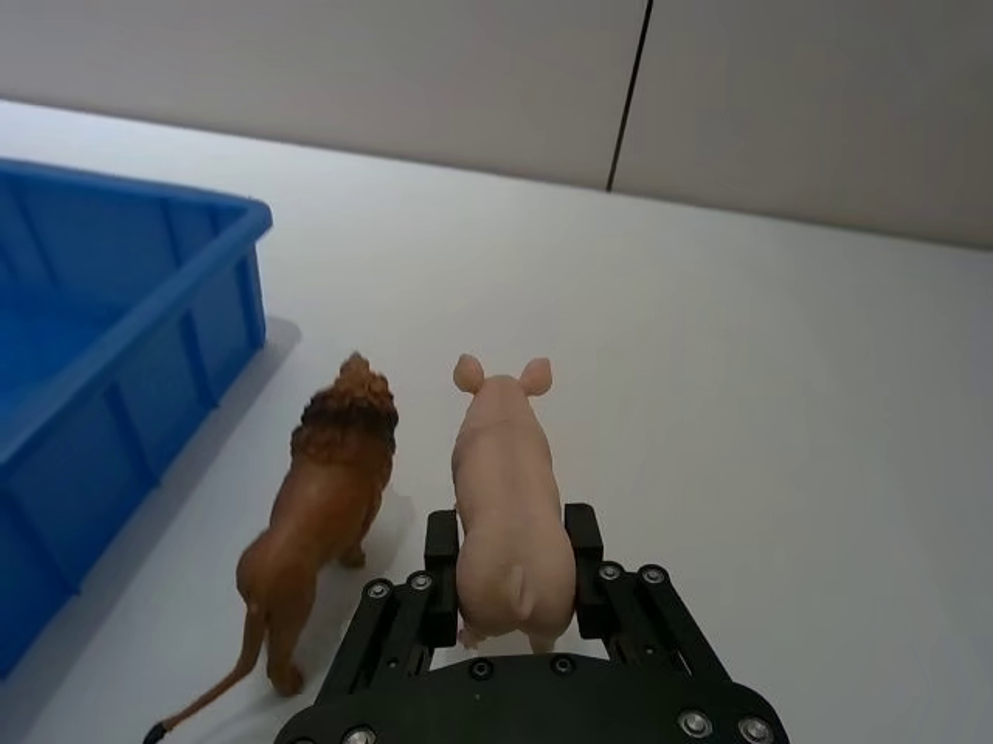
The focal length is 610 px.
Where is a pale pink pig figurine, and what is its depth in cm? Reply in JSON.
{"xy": [505, 496], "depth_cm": 15.9}
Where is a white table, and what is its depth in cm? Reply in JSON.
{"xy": [776, 389], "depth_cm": 33.4}
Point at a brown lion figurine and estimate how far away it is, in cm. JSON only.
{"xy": [318, 520], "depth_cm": 18.1}
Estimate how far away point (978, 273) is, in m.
0.48
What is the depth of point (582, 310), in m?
0.38
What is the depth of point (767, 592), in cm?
23.2
